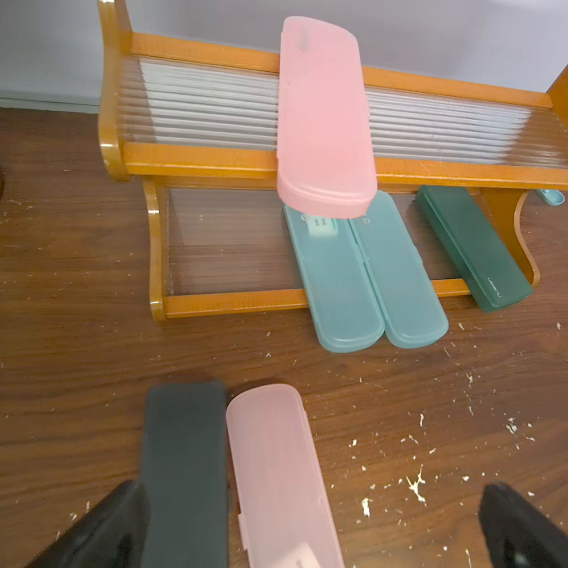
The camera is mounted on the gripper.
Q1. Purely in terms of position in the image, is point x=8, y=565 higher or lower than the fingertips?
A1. lower

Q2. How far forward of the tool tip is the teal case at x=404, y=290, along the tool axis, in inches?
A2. roughly 11.0 in

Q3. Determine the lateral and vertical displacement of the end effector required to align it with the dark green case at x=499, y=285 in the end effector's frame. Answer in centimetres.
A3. 22.5 cm to the right, then 7.4 cm down

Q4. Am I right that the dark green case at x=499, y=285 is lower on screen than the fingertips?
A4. no

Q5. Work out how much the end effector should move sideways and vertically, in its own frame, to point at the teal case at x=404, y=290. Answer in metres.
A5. 0.095 m to the right, then 0.067 m down

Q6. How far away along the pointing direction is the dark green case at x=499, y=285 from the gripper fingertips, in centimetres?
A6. roughly 31.4 cm

